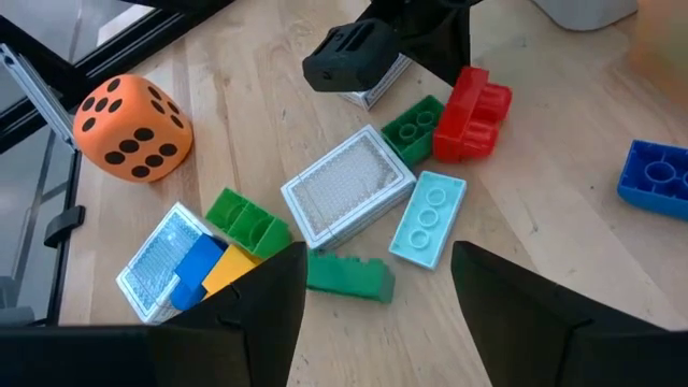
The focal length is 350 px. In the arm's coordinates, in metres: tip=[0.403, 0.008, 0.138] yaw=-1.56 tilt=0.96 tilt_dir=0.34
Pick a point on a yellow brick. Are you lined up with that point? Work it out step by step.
Yellow brick: at (232, 268)
Where the gripper would land if it went straight down: (450, 323)
Error right in the image: about -0.145 m
Error up in the image: about 0.042 m
Image right, in the arm's axes = (cos(yaw), sin(yaw)) = (cos(-1.56), sin(-1.56)) = (0.011, -1.000)
Image up, in the arm's axes = (-sin(yaw), cos(yaw)) = (1.000, 0.011)
Move = error right * image right + error up * image up = -0.145 * (0.011, -1.000) + 0.042 * (1.000, 0.011) = (0.040, 0.145) m
New position = tip + move = (0.403, 0.008) + (0.040, 0.145) = (0.443, 0.153) m
Distance to move = sqrt(0.040^2 + 0.145^2) = 0.150 m
Lined up (within 0.02 m)? 0.150 >= 0.02, so no
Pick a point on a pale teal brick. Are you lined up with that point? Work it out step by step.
Pale teal brick: at (427, 218)
Where the gripper would land if it went straight down: (450, 323)
Error right in the image: about -0.004 m
Error up in the image: about 0.066 m
Image right, in the arm's axes = (cos(yaw), sin(yaw)) = (cos(-1.56), sin(-1.56)) = (0.011, -1.000)
Image up, in the arm's axes = (-sin(yaw), cos(yaw)) = (1.000, 0.011)
Move = error right * image right + error up * image up = -0.004 * (0.011, -1.000) + 0.066 * (1.000, 0.011) = (0.066, 0.005) m
New position = tip + move = (0.403, 0.008) + (0.066, 0.005) = (0.469, 0.013) m
Distance to move = sqrt(0.066^2 + 0.005^2) = 0.066 m
Lined up (within 0.02 m)? 0.066 >= 0.02, so no
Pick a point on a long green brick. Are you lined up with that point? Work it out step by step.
Long green brick: at (349, 276)
Where the gripper would land if it went straight down: (450, 323)
Error right in the image: about -0.053 m
Error up in the image: about 0.027 m
Image right, in the arm's axes = (cos(yaw), sin(yaw)) = (cos(-1.56), sin(-1.56)) = (0.011, -1.000)
Image up, in the arm's axes = (-sin(yaw), cos(yaw)) = (1.000, 0.011)
Move = error right * image right + error up * image up = -0.053 * (0.011, -1.000) + 0.027 * (1.000, 0.011) = (0.026, 0.053) m
New position = tip + move = (0.403, 0.008) + (0.026, 0.053) = (0.429, 0.061) m
Distance to move = sqrt(0.026^2 + 0.053^2) = 0.059 m
Lined up (within 0.02 m)? 0.059 >= 0.02, so no
